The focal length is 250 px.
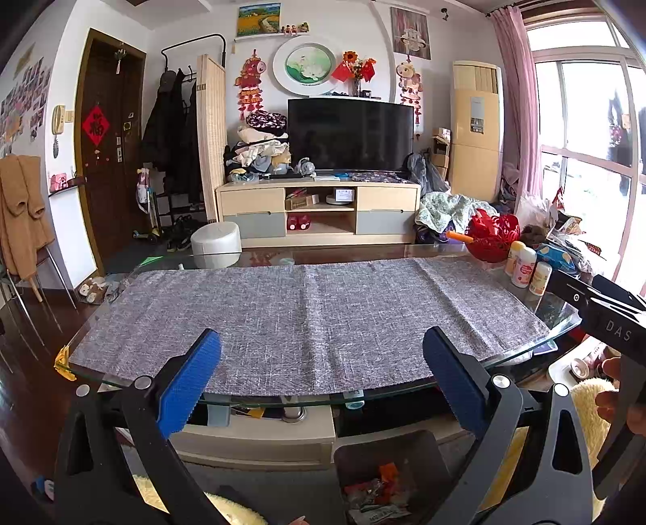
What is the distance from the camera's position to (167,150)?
165.8 centimetres

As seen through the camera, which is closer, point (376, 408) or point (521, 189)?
point (376, 408)

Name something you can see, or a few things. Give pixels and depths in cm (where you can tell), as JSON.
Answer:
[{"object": "grey cloth", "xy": [307, 311], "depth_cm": 47.5}, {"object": "dark bin", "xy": [388, 480]}]

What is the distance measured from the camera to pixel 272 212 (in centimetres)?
170.2

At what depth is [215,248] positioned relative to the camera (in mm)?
1302

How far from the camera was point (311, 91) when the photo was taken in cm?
178.3

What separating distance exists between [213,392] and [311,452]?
0.894 ft

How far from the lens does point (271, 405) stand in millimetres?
289

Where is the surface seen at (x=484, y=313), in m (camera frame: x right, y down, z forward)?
(0.344, 0.114, 0.443)

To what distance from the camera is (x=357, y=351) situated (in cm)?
37.7

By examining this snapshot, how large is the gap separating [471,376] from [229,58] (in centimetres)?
253.1

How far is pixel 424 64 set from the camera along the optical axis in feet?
5.53

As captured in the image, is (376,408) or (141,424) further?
(376,408)

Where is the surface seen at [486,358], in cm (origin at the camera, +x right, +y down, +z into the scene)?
(27.2, 16.5, 32.8)

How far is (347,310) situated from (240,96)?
2129 millimetres

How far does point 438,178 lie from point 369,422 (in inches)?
73.28

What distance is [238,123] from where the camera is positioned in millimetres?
1841

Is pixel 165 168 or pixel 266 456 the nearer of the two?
pixel 266 456
